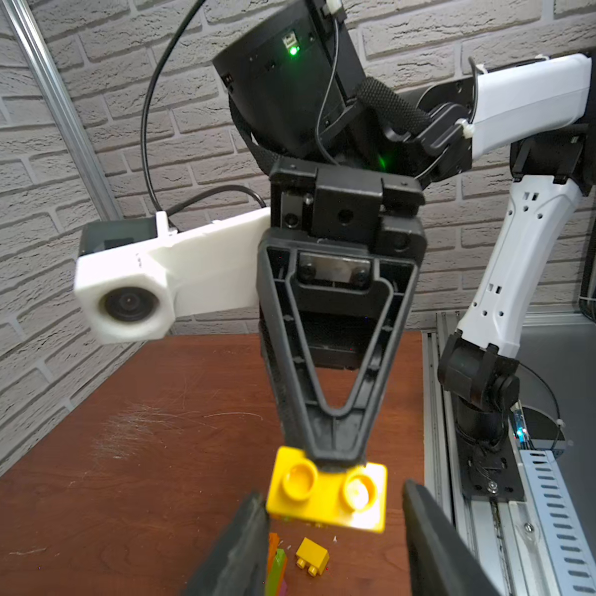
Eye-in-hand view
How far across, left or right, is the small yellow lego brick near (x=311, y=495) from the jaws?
Left 0.7cm
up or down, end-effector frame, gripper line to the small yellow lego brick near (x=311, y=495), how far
Up 0.6cm
